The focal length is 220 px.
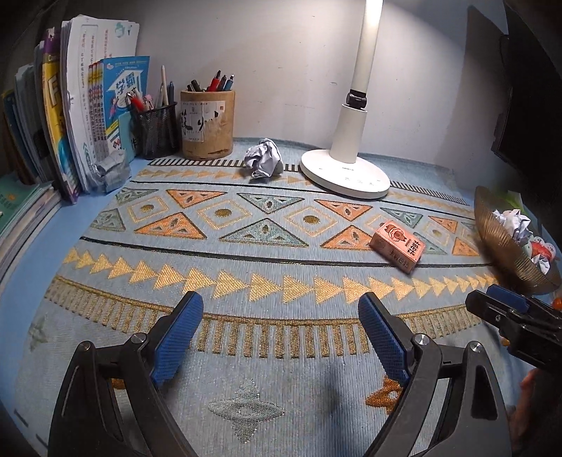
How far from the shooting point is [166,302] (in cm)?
14.7

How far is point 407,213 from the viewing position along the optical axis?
0.290 metres

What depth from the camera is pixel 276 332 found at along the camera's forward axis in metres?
0.143

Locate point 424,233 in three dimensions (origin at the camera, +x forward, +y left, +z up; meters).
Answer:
(0.256, -0.207, 0.002)

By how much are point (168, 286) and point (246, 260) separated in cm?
7.3

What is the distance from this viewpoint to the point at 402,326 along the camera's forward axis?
76 millimetres

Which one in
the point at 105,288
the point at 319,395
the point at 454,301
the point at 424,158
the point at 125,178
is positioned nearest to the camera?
the point at 319,395

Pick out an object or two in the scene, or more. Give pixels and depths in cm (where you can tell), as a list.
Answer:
- grey crumpled wad (110, 172): 23.6 cm
- pink carton (398, 246): 19.7 cm
- black mesh pen cup (154, 128)
- ribbed brown basket (498, 239)
- white desk lamp (346, 172): 32.3 cm
- crumpled paper ball (263, 160): 29.1 cm

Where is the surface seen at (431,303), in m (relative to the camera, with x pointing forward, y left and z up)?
(0.169, -0.153, -0.068)

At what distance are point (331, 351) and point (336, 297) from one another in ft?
0.157

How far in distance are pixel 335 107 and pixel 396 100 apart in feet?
0.457

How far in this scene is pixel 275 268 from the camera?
188 mm

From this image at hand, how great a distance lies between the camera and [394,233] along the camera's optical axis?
8.38 inches

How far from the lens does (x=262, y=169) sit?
0.297 m

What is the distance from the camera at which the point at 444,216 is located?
12.06 inches

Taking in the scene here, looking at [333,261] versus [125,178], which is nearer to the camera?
[333,261]

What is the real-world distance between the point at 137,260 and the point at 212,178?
169 millimetres

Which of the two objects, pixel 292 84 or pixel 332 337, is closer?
pixel 332 337
